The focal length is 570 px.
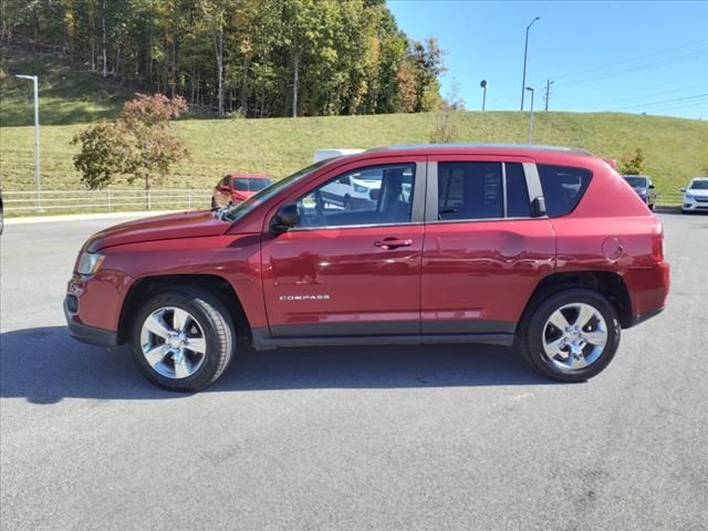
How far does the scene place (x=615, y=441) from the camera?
136 inches

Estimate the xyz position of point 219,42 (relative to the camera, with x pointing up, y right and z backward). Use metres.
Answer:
(27.30, -16.46, -70.31)

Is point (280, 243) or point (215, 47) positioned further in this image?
point (215, 47)

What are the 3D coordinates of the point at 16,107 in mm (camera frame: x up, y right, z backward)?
(18312, -39259, -66688)

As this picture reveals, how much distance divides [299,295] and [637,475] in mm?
2345

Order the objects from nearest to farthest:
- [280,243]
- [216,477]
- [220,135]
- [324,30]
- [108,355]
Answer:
1. [216,477]
2. [280,243]
3. [108,355]
4. [220,135]
5. [324,30]

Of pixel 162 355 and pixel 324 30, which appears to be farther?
pixel 324 30

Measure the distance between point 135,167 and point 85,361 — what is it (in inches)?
809

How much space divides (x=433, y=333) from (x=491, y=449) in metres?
1.11

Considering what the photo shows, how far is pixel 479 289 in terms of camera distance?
165 inches

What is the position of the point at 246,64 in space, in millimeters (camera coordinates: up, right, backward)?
(25313, -13598, -72375)

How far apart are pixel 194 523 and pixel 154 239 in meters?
2.14

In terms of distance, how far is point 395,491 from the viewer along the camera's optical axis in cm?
291

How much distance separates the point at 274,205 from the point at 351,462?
1.89 m

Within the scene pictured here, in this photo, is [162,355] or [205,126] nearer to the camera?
[162,355]

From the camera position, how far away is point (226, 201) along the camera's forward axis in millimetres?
18438

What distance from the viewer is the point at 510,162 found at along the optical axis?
14.1 feet

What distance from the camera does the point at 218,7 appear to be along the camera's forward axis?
70.8m

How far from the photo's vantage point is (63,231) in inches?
589

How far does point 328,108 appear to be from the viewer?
247ft

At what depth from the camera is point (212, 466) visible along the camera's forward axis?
3176mm

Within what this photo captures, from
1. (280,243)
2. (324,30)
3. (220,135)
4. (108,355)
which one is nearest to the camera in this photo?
(280,243)

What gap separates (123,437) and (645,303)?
381 centimetres
